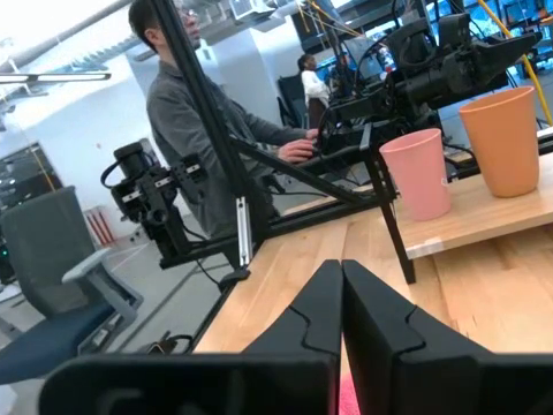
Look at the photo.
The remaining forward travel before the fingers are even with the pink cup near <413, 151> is 14.4 inches.
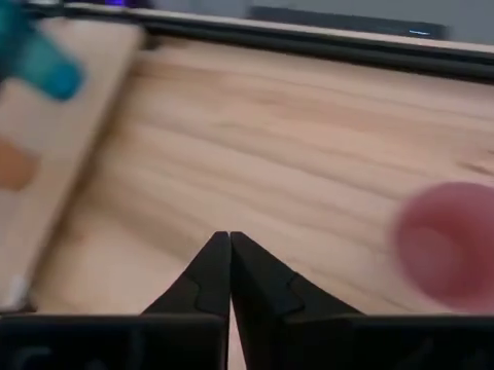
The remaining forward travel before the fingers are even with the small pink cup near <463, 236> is 5.8 inches.
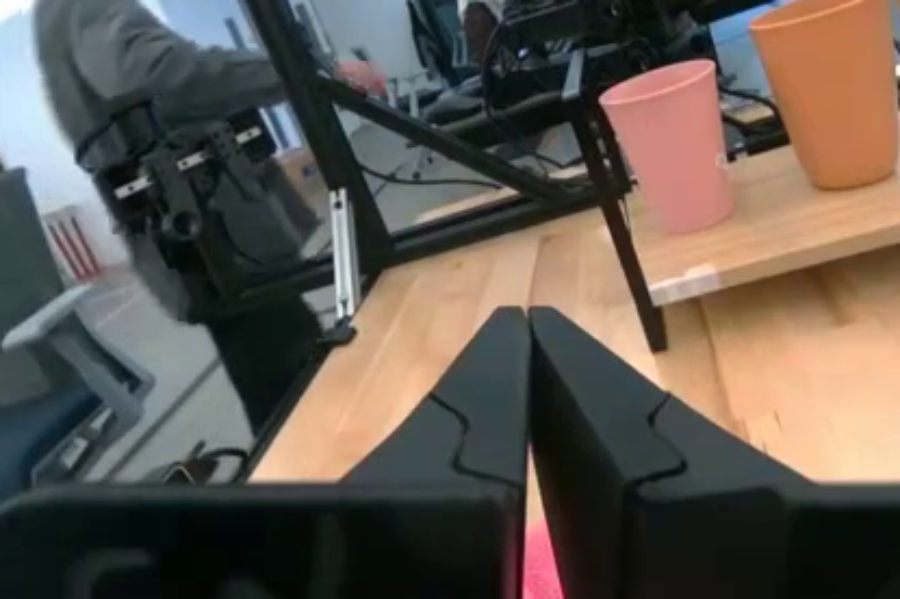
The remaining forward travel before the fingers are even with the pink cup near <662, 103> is 14.4 inches.
